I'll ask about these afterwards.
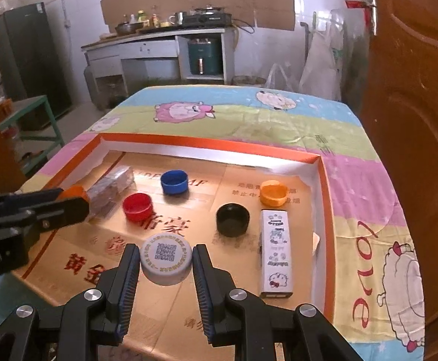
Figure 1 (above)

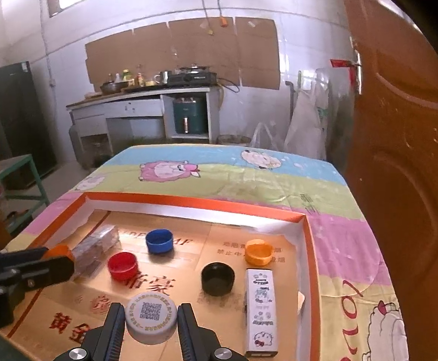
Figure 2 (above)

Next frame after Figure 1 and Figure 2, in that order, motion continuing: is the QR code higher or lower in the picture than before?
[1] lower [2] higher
1
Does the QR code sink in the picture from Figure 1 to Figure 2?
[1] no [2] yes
2
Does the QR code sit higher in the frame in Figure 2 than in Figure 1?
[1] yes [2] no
2
